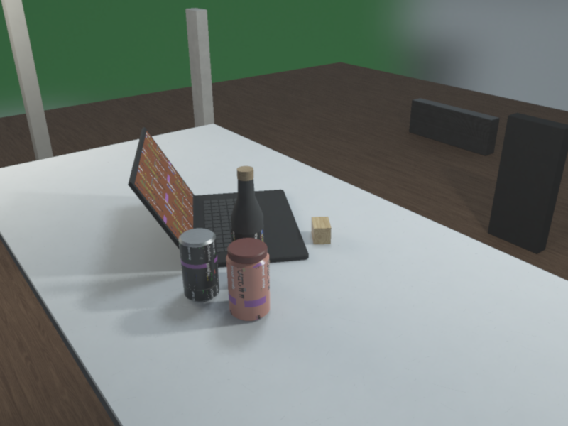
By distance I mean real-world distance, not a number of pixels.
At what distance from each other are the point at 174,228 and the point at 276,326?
0.996ft

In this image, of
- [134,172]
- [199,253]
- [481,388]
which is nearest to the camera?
[481,388]

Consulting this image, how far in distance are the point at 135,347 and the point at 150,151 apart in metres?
0.504

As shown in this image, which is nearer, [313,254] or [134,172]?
[134,172]

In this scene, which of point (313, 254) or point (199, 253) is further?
point (313, 254)

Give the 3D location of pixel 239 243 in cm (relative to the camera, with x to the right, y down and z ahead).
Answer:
(-7.6, 5.1, 93.3)

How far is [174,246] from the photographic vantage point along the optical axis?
1190 millimetres

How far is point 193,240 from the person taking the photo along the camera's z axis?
3.153 ft

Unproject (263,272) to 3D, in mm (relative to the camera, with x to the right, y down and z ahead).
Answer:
(-34, 99, 916)

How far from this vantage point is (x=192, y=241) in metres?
0.959

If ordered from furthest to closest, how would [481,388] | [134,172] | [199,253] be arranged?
[134,172] → [199,253] → [481,388]

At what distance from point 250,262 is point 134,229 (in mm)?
469

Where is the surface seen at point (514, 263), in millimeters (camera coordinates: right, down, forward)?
(469, 103, 1116)

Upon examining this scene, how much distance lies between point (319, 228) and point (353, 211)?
0.623 ft

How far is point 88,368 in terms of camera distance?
0.848 meters

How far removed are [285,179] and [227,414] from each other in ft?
2.813

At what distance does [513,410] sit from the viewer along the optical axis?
2.510ft

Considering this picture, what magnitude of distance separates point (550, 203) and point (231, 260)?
2.135 m

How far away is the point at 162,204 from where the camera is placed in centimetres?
110.5

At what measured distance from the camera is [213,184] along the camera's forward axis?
1.501 meters

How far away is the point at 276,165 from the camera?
63.93 inches

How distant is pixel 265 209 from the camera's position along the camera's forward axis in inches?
52.17
